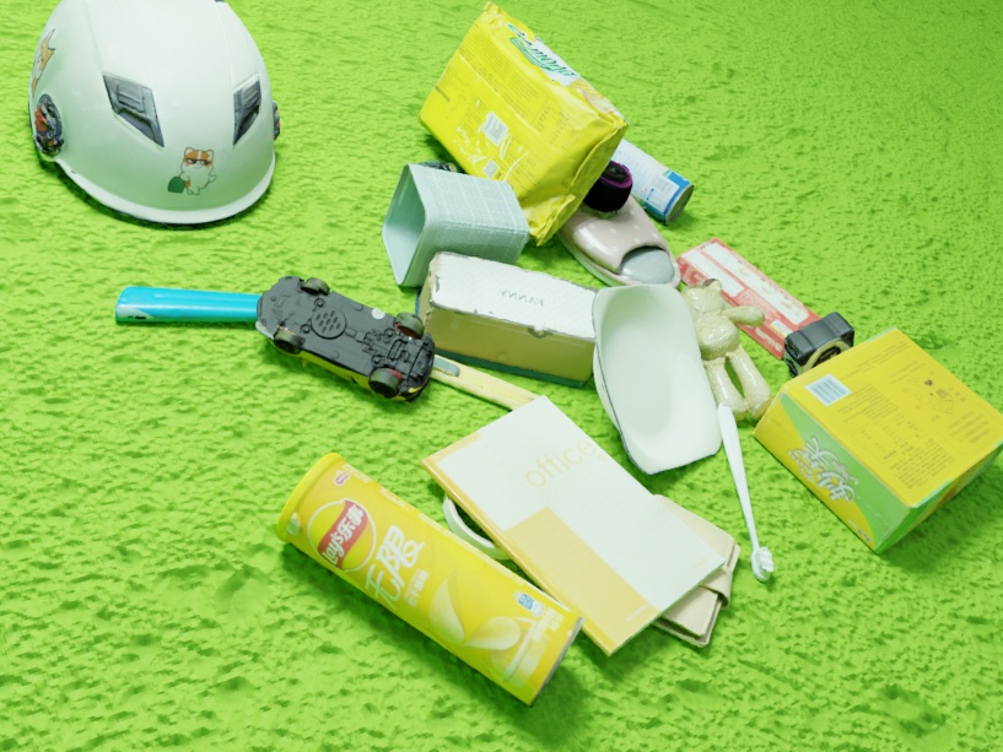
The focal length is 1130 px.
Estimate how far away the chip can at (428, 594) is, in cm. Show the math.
Edge pixels: (295, 485), (558, 664)
Real span across the line of sight ≈ 21.8 cm
Span in pixels = √((558 − 295)² + (664 − 485)²) = 318 px
Distance = focal length × real span / span in pixels = 1130 × 21.8 / 318 = 77.5 cm
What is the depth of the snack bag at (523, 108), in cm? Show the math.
Edge pixels: (449, 59), (589, 188)
Real span across the line of sight ≈ 19.6 cm
Span in pixels = √((589 − 449)² + (188 − 59)²) = 190 px
Distance = focal length × real span / span in pixels = 1130 × 19.6 / 190 = 116.6 cm
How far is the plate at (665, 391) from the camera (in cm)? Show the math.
Edge pixels: (626, 286), (677, 468)
Real span across the line of sight ≈ 16.5 cm
Span in pixels = √((677 − 626)² + (468 − 286)²) = 189 px
Distance = focal length × real span / span in pixels = 1130 × 16.5 / 189 = 98.7 cm
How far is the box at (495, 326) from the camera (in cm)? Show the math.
Edge pixels: (416, 301), (595, 340)
Real span across the line of sight ≈ 16.5 cm
Span in pixels = √((595 − 416)² + (340 − 301)²) = 183 px
Distance = focal length × real span / span in pixels = 1130 × 16.5 / 183 = 101.9 cm
